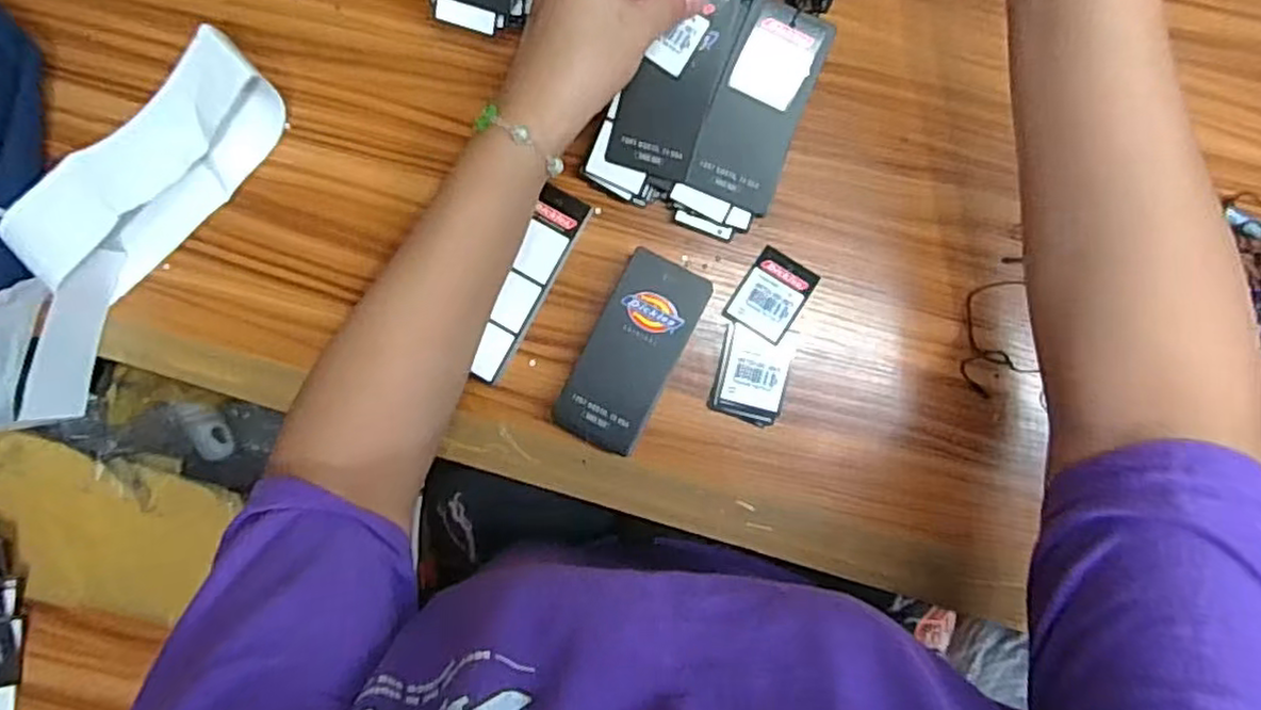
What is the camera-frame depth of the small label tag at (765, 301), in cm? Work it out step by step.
Edge pixels: (793, 259), (749, 330)
Real span across the view ≈ 4.9 cm
Apparent span = √((793 - 749)² + (330 - 259)²) = 84 px
Focal length ≈ 720 px
Distance from the camera = focal length · real span / apparent span = 720 · 4.9 / 84 = 42.0 cm
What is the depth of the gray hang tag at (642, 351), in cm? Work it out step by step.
Edge pixels: (676, 262), (584, 442)
Real span across the view ≈ 11.8 cm
Apparent span = √((676 - 584)² + (442 - 262)²) = 202 px
Distance from the camera = focal length · real span / apparent span = 720 · 11.8 / 202 = 42.1 cm
